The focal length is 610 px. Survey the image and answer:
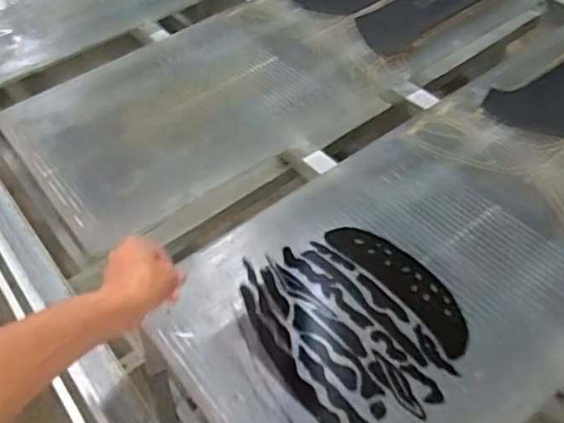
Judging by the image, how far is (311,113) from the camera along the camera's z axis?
3.533 feet

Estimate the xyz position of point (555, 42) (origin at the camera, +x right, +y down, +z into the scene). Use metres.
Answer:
(0.495, -0.322, 1.198)

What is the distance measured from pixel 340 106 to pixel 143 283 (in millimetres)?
583

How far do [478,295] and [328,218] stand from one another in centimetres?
21.2

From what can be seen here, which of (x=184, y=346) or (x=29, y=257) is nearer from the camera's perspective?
(x=184, y=346)

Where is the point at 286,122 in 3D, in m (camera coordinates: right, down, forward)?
(0.002, -0.160, 1.068)

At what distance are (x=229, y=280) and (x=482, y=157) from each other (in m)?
0.46

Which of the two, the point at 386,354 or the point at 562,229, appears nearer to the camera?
the point at 386,354

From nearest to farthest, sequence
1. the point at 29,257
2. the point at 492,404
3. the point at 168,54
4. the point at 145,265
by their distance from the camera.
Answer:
the point at 145,265
the point at 492,404
the point at 29,257
the point at 168,54

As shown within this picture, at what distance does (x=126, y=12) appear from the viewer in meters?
1.26

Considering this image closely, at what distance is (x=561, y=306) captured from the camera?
2.798ft

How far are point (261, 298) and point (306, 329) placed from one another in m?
0.07

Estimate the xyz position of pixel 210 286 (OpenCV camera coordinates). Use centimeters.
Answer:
(-10.2, 9.7, 84.1)

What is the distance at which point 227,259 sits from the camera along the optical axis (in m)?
0.85

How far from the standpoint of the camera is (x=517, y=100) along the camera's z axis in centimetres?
109.5

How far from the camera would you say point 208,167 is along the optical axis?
3.252 ft

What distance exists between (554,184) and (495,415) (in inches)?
15.19

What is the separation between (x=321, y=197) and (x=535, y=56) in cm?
53.2

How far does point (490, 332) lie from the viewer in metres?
0.83

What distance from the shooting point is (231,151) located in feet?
3.34

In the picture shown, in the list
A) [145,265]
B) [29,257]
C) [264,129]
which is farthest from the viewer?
[264,129]

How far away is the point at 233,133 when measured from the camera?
1.04 metres

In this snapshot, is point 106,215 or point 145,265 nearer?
point 145,265
